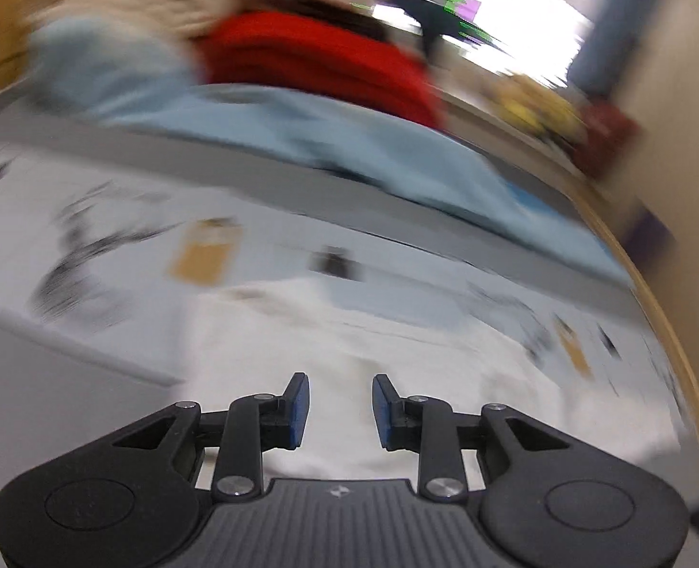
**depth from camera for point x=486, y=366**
Relative to the camera, point x=486, y=366 sits at a depth of 43.2 cm.

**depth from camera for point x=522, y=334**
Relative to the camera, point x=522, y=334 sits at a depth of 50.7 cm.

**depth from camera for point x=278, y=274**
Relative to the camera, point x=278, y=274 sits at a depth of 42.6 cm.

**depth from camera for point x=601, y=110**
Relative to the camera, point x=601, y=110 sits at a depth of 118.1 cm.

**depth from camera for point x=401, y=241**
Relative to the camera, point x=401, y=241 sits at a depth of 57.0 cm.

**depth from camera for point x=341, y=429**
Relative to the camera, point x=341, y=429 sits at a depth of 30.7 cm.

